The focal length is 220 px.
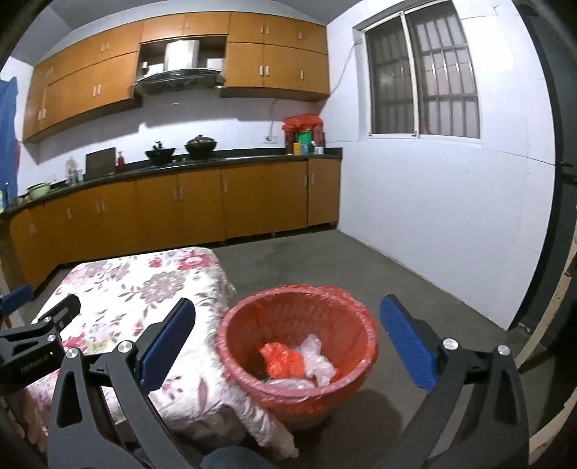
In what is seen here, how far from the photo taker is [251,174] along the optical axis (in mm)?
1846

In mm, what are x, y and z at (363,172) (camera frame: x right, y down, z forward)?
(672, -547, 1847)

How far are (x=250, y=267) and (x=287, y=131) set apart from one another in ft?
5.103

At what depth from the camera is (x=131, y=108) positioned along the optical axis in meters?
1.599

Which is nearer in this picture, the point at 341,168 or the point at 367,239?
the point at 367,239

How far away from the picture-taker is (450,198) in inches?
43.24

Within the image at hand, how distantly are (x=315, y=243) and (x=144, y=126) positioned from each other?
214.2cm

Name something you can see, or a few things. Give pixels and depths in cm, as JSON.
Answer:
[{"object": "concrete floor", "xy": [325, 263], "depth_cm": 166.4}, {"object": "floral tablecloth", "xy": [143, 288], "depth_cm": 47.2}, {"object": "thin red liner bag", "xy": [339, 290], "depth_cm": 47.7}, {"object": "crumpled red plastic bag", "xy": [283, 359], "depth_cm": 43.5}]

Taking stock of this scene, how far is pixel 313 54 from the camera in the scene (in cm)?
181.0

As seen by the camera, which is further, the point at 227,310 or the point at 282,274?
the point at 282,274

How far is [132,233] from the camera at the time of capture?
1586 mm

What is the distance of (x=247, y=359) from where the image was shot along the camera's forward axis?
1.348 ft

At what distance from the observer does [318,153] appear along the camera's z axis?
7.274ft

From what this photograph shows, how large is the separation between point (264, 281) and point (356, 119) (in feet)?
5.285

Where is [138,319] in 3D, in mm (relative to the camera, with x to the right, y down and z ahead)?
(-312, 176, 364)

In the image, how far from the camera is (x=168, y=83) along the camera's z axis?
1.509 metres

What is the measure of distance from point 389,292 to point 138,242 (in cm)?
200.0

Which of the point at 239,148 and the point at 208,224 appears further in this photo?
the point at 239,148
